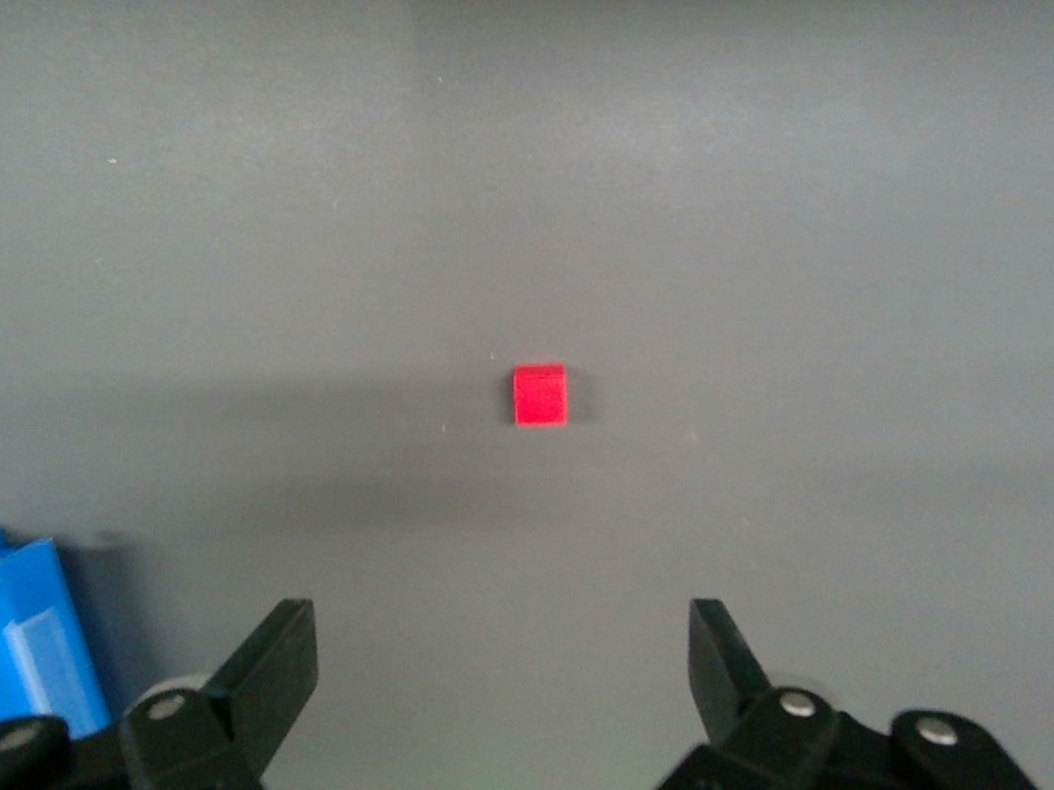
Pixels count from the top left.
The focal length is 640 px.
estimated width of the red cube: 0.04m
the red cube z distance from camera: 0.46m
